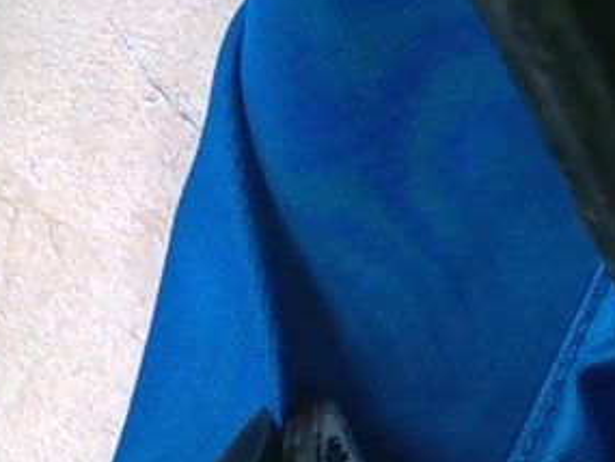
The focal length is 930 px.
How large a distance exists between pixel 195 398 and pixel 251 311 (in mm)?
21

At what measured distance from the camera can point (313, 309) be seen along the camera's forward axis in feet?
0.50

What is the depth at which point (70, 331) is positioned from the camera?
0.19 metres

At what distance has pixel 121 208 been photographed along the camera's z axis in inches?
7.16

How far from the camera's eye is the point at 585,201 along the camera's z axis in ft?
0.26

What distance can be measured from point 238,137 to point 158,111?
0.03m

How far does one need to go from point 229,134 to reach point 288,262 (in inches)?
0.96

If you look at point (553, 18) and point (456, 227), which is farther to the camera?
point (456, 227)

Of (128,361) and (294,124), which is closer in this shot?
(294,124)

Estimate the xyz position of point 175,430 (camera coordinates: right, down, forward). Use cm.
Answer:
(-2.4, 3.6, 16.7)

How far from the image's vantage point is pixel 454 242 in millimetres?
146

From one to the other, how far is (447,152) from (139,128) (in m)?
0.06

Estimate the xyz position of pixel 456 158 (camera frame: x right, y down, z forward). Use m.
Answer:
(0.024, -0.011, 0.146)

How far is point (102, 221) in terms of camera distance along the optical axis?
184 millimetres

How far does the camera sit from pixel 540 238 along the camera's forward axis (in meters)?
0.14

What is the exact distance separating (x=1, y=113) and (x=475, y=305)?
0.11 m

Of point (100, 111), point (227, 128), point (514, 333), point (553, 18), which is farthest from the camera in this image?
point (100, 111)

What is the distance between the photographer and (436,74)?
0.15 meters

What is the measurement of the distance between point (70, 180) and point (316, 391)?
71mm

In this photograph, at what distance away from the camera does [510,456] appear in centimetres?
14.0

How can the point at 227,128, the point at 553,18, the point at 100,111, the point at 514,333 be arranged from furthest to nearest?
1. the point at 100,111
2. the point at 227,128
3. the point at 514,333
4. the point at 553,18

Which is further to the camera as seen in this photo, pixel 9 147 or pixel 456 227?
pixel 9 147

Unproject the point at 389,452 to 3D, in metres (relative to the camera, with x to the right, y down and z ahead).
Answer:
(0.013, 0.036, 0.148)
